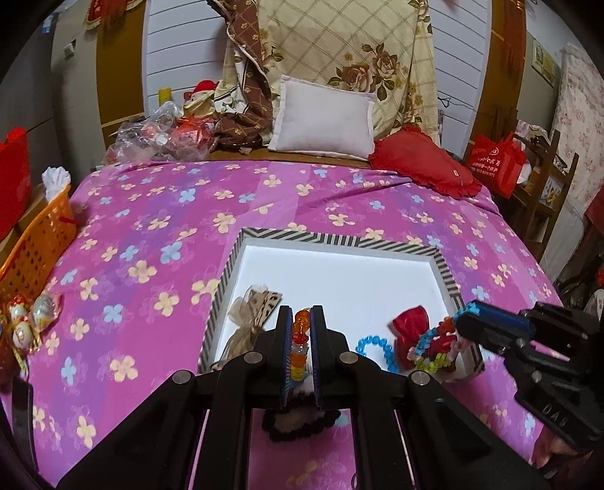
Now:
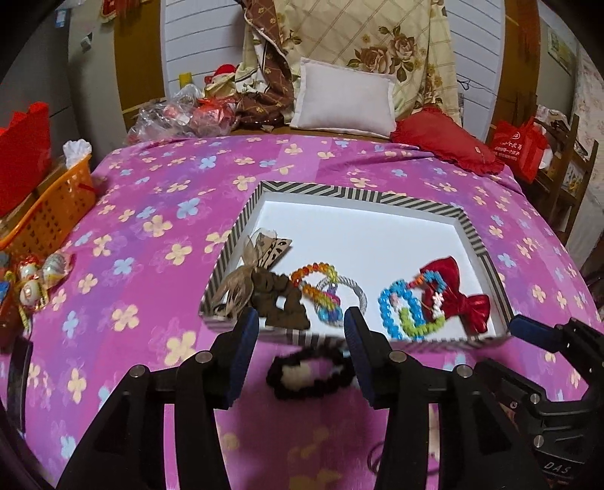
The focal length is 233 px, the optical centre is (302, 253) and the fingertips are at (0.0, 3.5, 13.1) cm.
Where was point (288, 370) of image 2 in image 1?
[280, 416]
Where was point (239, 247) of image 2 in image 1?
[225, 302]
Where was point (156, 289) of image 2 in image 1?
[149, 340]
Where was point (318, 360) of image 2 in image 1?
[305, 407]
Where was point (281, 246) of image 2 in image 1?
[273, 301]
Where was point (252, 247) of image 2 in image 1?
[245, 305]
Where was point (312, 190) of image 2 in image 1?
[292, 236]
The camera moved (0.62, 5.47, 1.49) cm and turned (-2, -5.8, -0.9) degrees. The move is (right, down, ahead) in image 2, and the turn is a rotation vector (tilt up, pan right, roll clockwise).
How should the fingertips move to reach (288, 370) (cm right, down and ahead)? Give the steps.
Same point in image 1: (280, 416)
Lens distortion: too large to triangulate
Depth ≈ 18.1 cm
Right of the camera ≈ -1.1 cm
Down from the camera ≈ 10.0 cm
Offset = (right, down, depth) − fingertips = (-1.1, 10.0, 18.1) − (0.0, 3.5, 13.1) = (-1.1, 6.5, 5.0) cm
Is that point where the fingertips would close? no
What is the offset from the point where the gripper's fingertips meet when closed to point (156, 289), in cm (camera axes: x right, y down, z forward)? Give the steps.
Same point in image 1: (149, 340)
Lens distortion: too large to triangulate
Depth ≈ 23.3 cm
Right of the camera ≈ -17.3 cm
Down from the camera ≈ 4.3 cm
Offset = (right, down, depth) − fingertips = (-17.3, 4.3, 23.3) − (0.0, 3.5, 13.1) = (-17.3, 0.8, 10.2) cm
Is that point where the fingertips would close? no
